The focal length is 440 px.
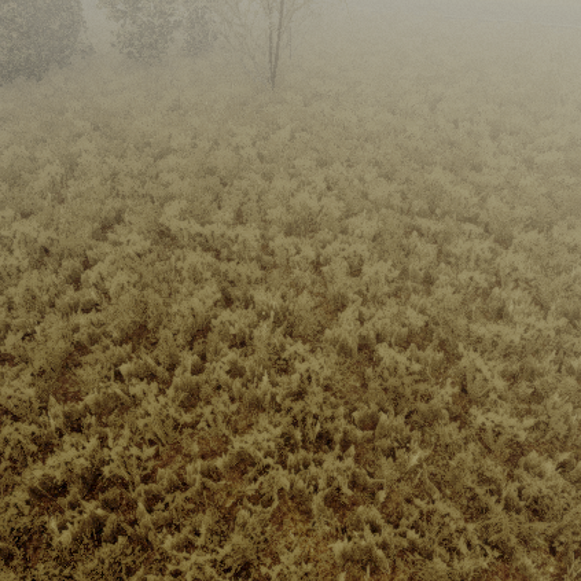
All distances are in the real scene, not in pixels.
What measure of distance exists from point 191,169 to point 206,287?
4.24 meters

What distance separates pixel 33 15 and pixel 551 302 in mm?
20811

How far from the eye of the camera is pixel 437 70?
1575 centimetres

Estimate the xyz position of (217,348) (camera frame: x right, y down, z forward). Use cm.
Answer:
(-99, 75, 595)

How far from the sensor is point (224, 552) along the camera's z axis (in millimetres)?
3971

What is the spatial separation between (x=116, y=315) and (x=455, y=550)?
4.86 meters

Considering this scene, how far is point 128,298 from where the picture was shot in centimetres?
613

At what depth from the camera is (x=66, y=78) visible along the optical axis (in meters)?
17.1

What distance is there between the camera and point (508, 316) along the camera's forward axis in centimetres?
655

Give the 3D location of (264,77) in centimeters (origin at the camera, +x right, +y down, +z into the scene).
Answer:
(-90, -733, 1436)

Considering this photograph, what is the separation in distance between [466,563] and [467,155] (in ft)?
27.6

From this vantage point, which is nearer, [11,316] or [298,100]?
[11,316]

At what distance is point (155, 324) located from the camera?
627cm

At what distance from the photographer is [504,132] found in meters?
11.2

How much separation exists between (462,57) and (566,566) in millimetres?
17431

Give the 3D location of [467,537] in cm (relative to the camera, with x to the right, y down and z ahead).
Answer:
(156, 216, 426)

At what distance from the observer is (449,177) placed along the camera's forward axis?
9107 millimetres

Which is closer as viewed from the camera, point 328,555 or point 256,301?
point 328,555

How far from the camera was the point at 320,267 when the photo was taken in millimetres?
7693

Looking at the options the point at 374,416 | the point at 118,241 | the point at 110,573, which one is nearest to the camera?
the point at 110,573

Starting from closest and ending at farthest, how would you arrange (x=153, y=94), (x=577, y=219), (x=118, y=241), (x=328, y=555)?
(x=328, y=555), (x=118, y=241), (x=577, y=219), (x=153, y=94)

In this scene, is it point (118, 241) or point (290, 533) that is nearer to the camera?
point (290, 533)

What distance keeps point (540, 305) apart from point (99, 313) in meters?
6.57
